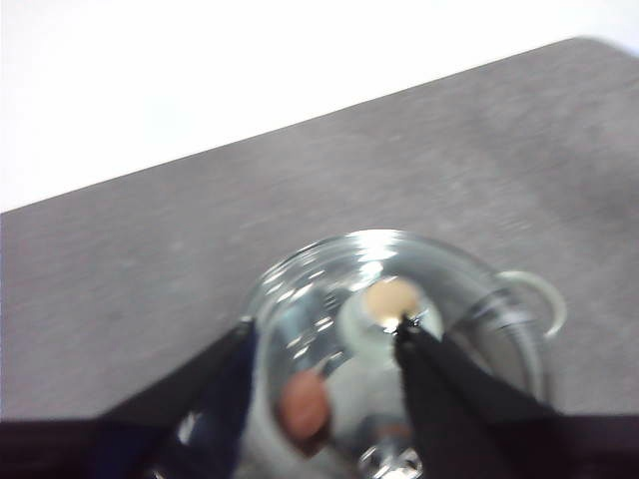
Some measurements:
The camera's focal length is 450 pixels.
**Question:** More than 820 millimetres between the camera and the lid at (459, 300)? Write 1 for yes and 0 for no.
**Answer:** 0

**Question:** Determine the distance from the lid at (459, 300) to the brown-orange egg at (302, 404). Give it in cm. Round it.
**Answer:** 16 centimetres

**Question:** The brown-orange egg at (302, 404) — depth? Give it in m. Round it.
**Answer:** 0.35 metres

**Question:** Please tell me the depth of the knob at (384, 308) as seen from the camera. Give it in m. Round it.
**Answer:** 0.30 metres

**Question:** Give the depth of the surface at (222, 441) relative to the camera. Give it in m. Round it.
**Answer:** 0.10 metres

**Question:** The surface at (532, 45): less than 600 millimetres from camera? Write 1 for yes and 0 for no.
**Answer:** 0

